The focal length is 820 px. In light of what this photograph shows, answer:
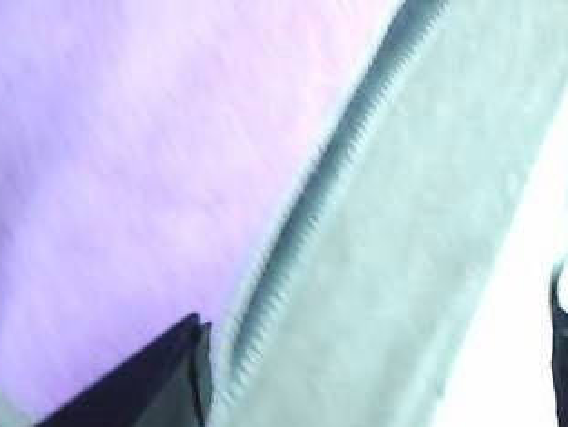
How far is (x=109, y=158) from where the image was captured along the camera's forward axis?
0.507 feet

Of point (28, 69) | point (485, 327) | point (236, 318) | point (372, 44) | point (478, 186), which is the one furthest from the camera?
point (485, 327)

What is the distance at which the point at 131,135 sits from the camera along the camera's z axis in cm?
15.8

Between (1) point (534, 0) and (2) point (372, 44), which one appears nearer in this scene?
(2) point (372, 44)

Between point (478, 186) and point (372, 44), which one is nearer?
point (372, 44)

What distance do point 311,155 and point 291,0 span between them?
4.0 cm

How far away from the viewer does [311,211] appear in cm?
21.2

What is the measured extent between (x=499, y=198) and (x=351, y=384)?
0.134 metres

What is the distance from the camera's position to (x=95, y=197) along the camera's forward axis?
15.4 centimetres

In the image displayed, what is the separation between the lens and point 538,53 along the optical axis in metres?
0.378

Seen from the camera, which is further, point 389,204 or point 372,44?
point 389,204

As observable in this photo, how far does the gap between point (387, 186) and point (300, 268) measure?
2.11 inches

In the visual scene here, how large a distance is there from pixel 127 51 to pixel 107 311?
4.9cm

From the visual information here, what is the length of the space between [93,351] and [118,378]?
0.183ft

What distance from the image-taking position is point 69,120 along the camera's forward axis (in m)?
0.142

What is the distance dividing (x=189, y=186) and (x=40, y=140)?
0.044 metres

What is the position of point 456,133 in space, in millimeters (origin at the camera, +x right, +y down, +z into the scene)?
(66, -31, 311)

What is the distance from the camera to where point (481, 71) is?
1.067ft

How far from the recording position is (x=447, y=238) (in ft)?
1.037

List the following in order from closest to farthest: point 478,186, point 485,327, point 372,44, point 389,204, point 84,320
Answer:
point 84,320 → point 372,44 → point 389,204 → point 478,186 → point 485,327

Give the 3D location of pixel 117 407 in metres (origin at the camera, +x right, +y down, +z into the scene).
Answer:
(-0.019, 0.022, 0.099)

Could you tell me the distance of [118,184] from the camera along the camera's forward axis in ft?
0.521

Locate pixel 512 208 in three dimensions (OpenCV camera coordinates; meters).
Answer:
(0.106, -0.002, 0.374)
